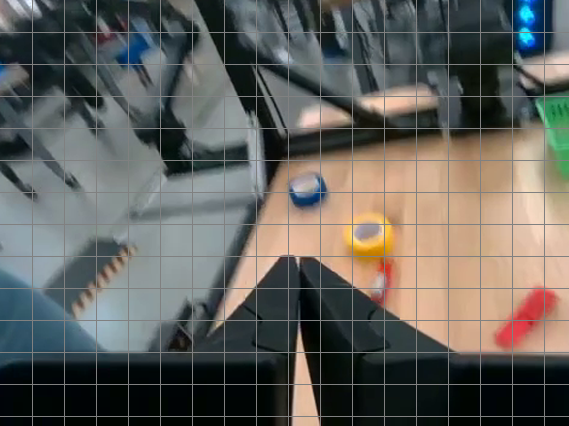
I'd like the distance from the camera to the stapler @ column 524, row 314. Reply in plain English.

In this image, the depth of the stapler @ column 524, row 314 is roughly 36.6cm.

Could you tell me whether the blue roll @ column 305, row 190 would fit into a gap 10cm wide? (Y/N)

Y.

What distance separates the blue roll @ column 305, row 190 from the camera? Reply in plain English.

From the lens, the blue roll @ column 305, row 190 is about 62.7cm away.

